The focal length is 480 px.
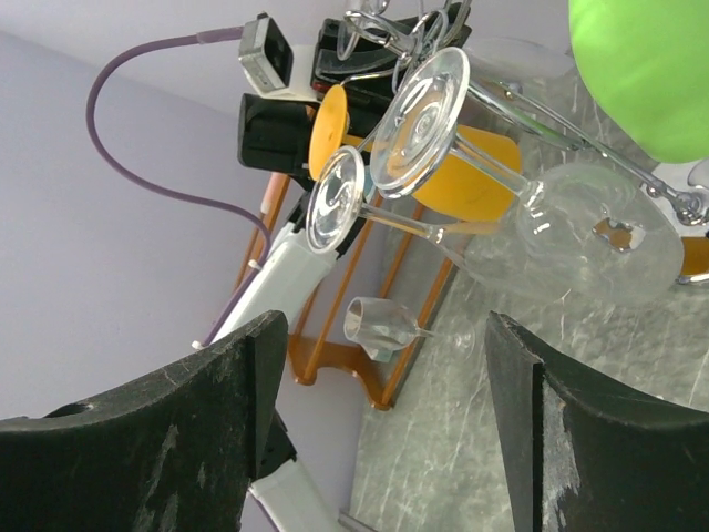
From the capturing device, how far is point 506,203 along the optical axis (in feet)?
1.37

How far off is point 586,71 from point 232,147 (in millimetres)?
837

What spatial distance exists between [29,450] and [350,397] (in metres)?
0.94

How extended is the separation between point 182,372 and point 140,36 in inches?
34.45

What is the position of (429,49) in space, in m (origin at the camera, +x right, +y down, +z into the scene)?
(0.055, -0.157, 0.343)

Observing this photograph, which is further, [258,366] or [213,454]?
[258,366]

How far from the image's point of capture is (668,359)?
16.12 inches

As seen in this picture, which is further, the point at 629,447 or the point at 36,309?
the point at 36,309

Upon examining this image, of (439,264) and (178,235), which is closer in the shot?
(439,264)

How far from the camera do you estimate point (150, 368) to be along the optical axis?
840 mm

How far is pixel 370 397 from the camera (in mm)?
842

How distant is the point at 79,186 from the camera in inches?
33.79

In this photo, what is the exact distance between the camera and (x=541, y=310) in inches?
22.51

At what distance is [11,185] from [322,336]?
1.816 feet

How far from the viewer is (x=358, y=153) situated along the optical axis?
0.29m

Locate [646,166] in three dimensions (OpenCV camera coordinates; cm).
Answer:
(31.0, -10.6, 47.9)

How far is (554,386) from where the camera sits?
0.275ft
